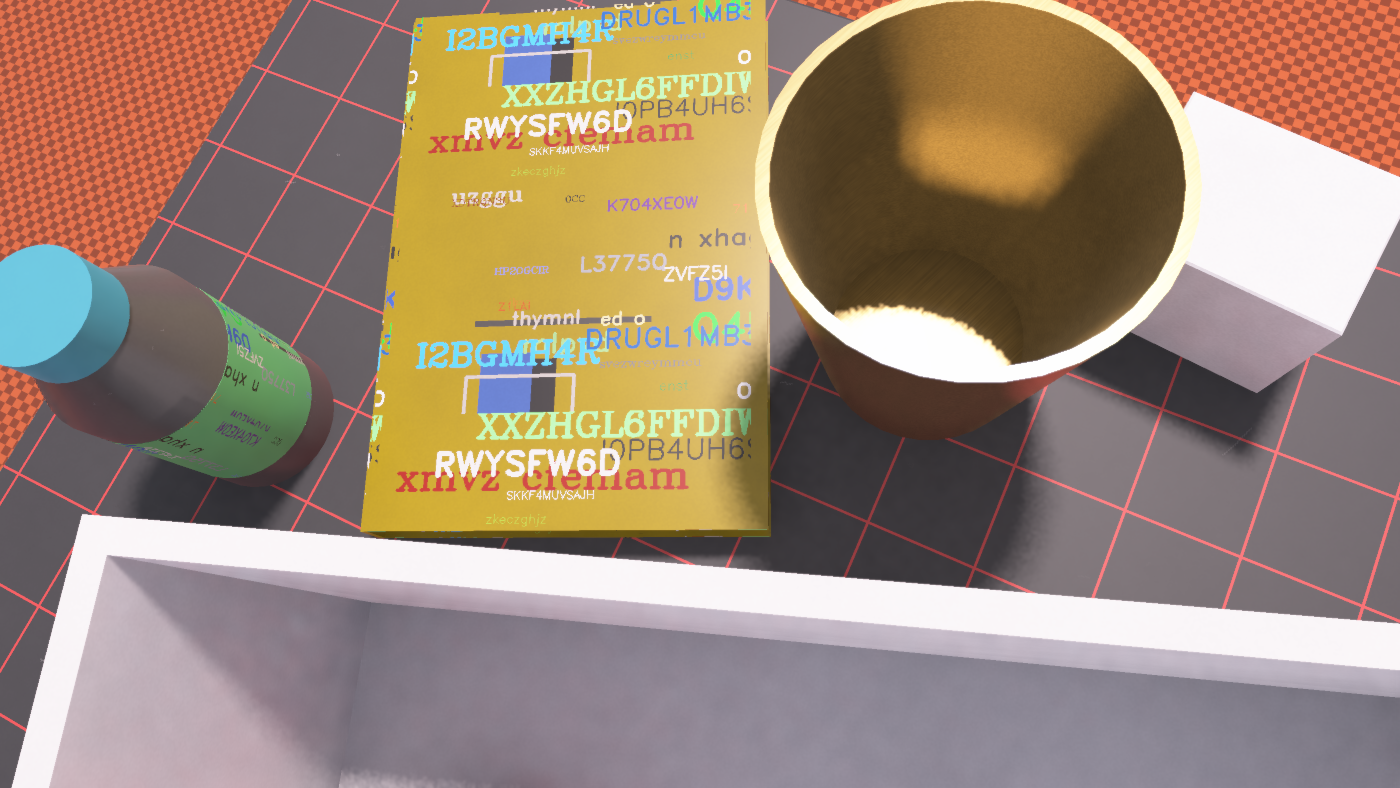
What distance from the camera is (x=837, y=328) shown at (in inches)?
7.98

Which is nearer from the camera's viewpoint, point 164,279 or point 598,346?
point 164,279

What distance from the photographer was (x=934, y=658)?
0.920ft

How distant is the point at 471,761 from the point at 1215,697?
205mm

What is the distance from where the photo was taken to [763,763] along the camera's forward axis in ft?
0.91

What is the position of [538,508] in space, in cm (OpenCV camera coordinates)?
(-4.7, 3.3, 29.4)

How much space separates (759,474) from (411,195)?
146mm

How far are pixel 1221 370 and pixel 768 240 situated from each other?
0.16 meters

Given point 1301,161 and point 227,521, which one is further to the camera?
point 227,521

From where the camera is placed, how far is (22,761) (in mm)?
184

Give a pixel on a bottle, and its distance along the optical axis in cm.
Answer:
(161, 367), 25.0 cm

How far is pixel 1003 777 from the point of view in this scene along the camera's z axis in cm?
27.0

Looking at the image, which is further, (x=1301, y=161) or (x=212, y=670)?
(x=1301, y=161)

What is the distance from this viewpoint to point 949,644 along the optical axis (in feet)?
0.72

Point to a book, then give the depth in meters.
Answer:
(578,279), 0.312 meters

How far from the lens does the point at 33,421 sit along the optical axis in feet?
1.11

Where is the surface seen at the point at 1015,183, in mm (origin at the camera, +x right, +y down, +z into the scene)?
(84, -56, 269)

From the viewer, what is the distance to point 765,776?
0.28 metres

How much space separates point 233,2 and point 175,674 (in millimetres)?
1452
